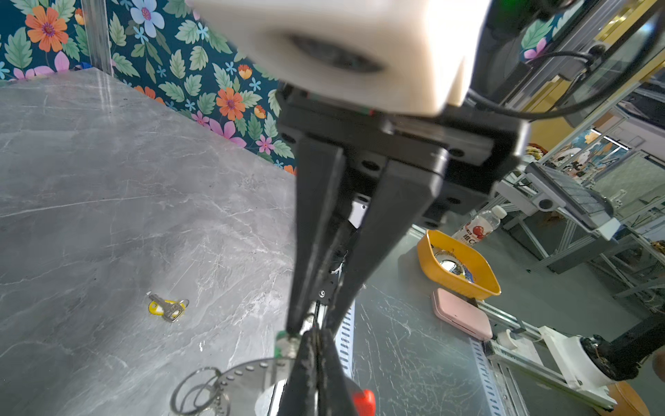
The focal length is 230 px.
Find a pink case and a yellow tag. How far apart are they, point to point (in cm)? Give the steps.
Pink case: at (462, 319), depth ≈ 58.5 cm
Yellow tag: at (168, 308), depth ≈ 35.5 cm
Gap in the image plane ≈ 60.4 cm
Depth gap = 58.5 − 35.5 = 23.0 cm
Total distance = √(gap in the image plane² + depth gap²) = √(60.4² + 23.0²) = 64.6 cm
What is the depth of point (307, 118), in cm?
10.5
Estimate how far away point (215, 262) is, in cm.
43.7
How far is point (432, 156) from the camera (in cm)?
9.1
